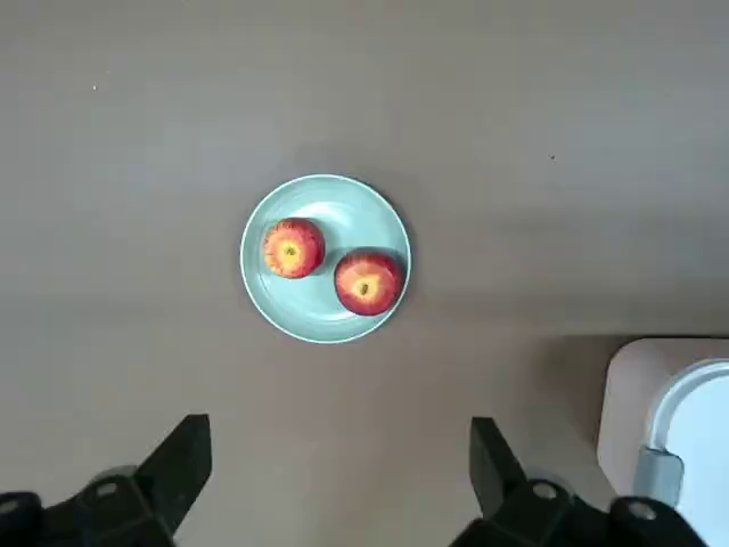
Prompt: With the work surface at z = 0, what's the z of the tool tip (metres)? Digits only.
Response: 0.391

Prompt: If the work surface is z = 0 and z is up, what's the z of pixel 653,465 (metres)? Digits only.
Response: 0.164

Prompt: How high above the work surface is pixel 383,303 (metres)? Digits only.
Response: 0.067

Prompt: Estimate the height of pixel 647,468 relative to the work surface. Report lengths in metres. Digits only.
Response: 0.160

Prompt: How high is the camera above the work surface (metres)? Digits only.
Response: 0.535

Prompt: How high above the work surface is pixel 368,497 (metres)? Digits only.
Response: 0.000

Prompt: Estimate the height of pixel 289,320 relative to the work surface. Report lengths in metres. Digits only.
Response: 0.016

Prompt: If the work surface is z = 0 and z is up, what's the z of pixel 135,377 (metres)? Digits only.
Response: 0.000

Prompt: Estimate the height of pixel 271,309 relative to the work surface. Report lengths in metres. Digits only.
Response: 0.016

